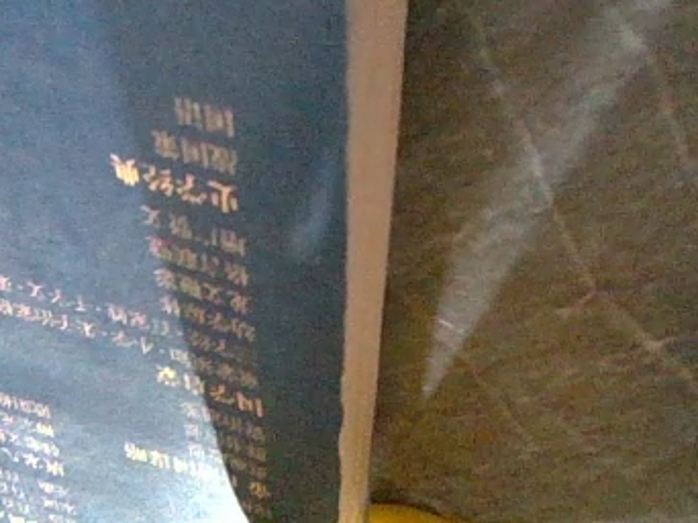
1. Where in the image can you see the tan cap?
I don't see the tan cap anywhere in the frame.
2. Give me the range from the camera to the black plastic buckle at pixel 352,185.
I can't answer that: there isn't a black plastic buckle in the photo.
